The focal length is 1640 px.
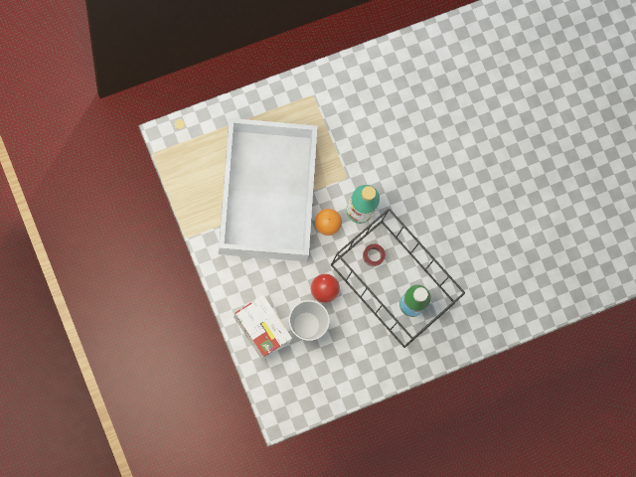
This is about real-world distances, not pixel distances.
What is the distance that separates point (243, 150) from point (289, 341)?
1.501 feet

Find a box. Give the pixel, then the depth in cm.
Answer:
(262, 327), 361.9 cm

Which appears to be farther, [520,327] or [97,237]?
[97,237]

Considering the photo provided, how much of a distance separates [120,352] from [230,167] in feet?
2.84

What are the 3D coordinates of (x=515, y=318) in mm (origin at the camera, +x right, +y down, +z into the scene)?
(451, 183, 3742)

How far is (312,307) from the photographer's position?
3661 millimetres

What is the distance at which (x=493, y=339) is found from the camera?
12.230ft

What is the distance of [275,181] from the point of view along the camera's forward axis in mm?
3753

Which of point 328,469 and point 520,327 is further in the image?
point 328,469

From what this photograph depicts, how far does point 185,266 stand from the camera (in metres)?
4.40

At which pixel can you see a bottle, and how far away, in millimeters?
(363, 204), 3619 millimeters

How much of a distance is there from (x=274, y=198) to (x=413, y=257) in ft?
1.14

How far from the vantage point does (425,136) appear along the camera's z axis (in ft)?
12.51

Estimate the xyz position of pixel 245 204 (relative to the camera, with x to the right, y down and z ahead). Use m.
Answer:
(-0.164, -0.078, 3.735)

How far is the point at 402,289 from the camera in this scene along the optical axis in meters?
3.73

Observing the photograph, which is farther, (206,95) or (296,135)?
(206,95)

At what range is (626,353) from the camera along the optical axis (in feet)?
14.63

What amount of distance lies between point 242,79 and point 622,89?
1.13m

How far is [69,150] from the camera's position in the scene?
4431 millimetres
